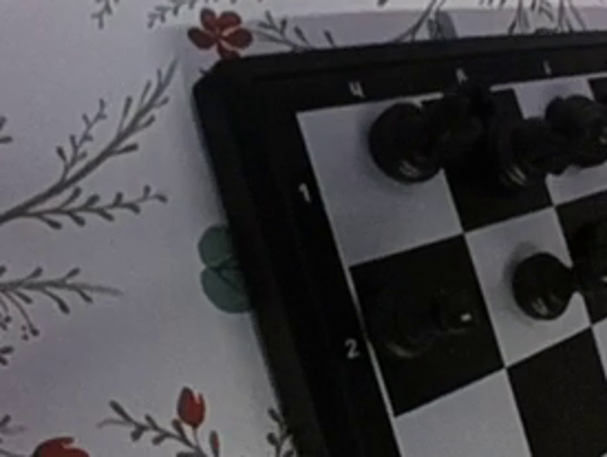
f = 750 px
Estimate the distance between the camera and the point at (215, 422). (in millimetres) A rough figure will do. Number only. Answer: 146
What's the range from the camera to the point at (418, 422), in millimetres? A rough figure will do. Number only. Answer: 148
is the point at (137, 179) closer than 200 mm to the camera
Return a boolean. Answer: true
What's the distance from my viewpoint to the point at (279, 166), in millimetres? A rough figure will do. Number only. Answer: 147
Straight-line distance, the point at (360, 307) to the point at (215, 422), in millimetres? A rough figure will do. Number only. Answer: 37
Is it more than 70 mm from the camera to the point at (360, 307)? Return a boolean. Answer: true
